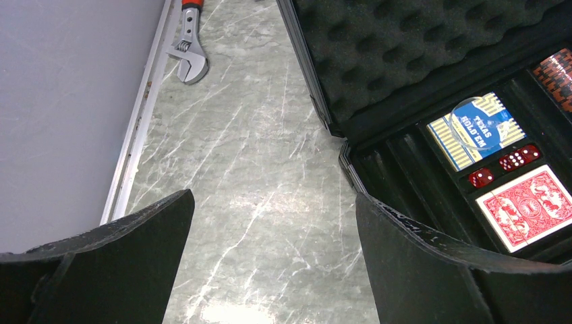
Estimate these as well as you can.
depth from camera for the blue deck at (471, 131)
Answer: 33.8 cm
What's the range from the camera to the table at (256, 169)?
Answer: 39.2 cm
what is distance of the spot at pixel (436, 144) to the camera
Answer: 34.5 cm
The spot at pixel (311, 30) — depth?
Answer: 26.6 cm
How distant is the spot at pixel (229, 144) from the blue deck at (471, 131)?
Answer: 30.3 cm
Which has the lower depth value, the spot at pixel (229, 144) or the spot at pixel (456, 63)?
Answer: The spot at pixel (456, 63)
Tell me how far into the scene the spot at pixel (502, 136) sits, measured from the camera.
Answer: 33.4 cm
